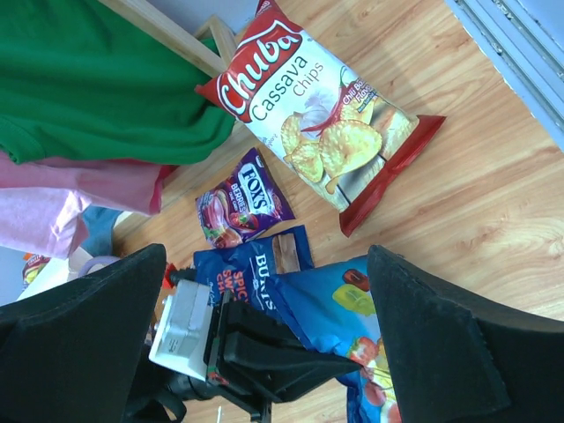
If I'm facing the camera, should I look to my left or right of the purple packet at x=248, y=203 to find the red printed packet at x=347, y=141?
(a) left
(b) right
a

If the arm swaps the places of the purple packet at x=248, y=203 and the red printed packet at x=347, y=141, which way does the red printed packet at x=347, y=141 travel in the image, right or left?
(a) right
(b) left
b

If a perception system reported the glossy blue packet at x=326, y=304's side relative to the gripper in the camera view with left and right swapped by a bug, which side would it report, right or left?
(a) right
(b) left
b

